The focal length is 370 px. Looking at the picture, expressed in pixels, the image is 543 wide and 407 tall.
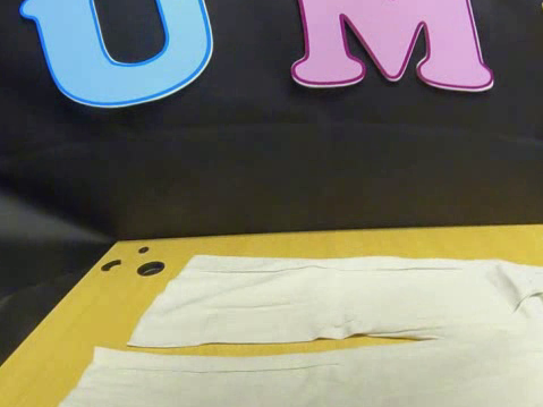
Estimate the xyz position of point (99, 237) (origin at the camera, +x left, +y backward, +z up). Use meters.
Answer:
(0.390, -0.755, -0.079)

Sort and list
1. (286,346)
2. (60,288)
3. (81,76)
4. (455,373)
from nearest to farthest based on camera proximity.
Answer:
(455,373) → (286,346) → (81,76) → (60,288)

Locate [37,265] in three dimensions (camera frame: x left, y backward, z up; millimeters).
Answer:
(535, -699, -147)

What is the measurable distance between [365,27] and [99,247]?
743 mm

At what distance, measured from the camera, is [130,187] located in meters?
0.660

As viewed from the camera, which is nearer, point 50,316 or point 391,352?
point 391,352

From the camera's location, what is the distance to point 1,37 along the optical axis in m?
0.462

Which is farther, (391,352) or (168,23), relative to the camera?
(168,23)

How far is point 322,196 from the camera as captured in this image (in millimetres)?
665

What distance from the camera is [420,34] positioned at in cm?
48.3

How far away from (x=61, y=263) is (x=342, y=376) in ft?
2.244

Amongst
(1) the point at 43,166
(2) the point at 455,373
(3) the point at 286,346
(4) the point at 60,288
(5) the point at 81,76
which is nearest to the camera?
(2) the point at 455,373

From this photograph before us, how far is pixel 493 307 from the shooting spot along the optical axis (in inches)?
17.53

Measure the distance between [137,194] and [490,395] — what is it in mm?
679

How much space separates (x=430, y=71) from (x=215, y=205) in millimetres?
477

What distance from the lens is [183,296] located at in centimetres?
53.7

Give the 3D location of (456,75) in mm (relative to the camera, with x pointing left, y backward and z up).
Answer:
(-310, -509, 249)

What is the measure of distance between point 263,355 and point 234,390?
7.1 centimetres

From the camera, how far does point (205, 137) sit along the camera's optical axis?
59.6 centimetres

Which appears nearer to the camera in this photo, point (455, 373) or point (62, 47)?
point (455, 373)

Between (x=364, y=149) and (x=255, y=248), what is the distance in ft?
0.974

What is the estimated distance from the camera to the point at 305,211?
687 millimetres

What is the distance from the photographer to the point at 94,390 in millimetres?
328
